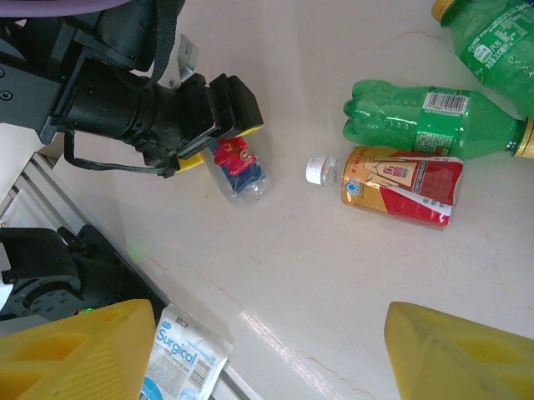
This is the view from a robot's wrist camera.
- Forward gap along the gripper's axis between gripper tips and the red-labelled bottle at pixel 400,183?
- 6.9 inches.
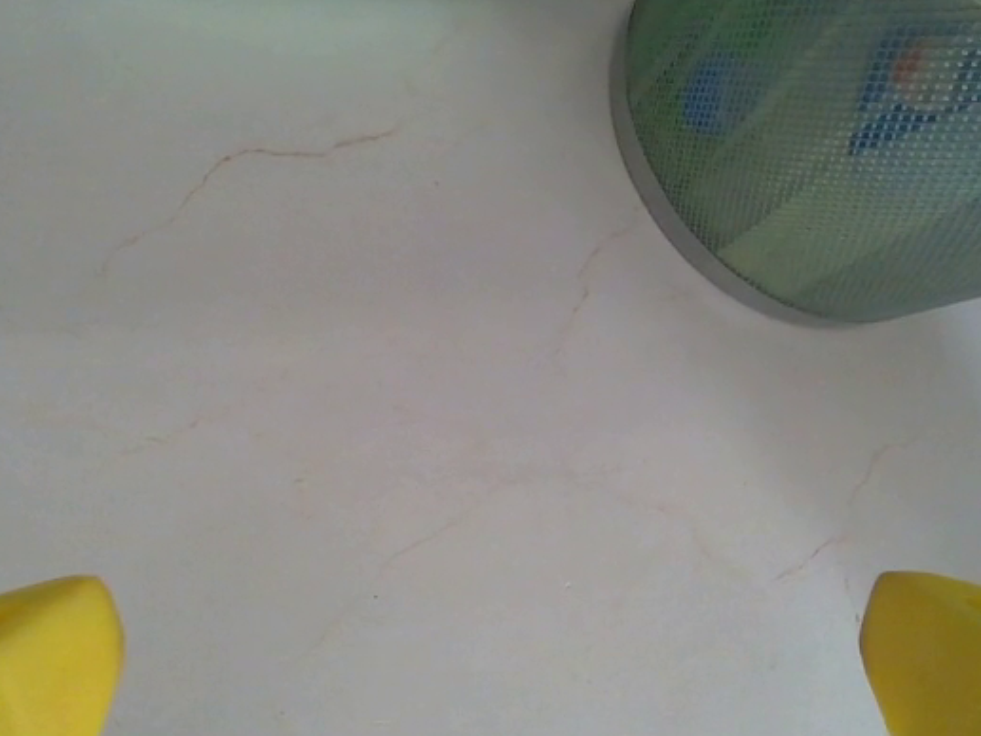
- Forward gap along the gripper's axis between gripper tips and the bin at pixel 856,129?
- 7.0 inches.
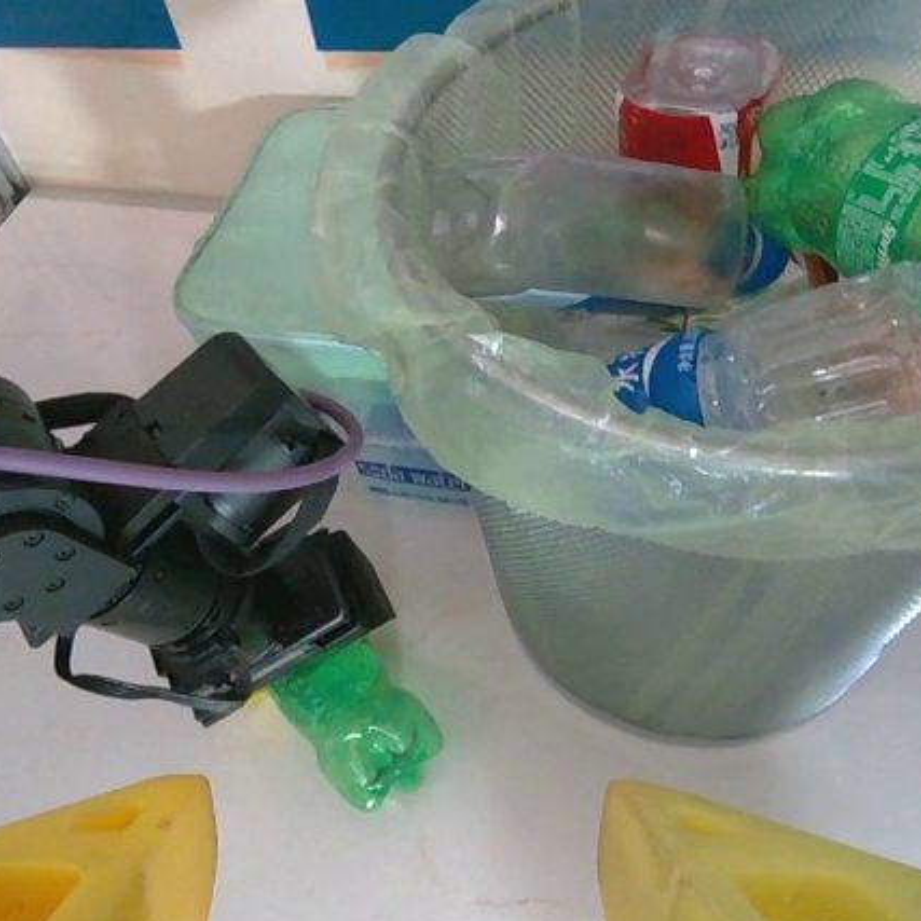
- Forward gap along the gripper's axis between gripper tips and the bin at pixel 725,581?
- 6.9 inches.
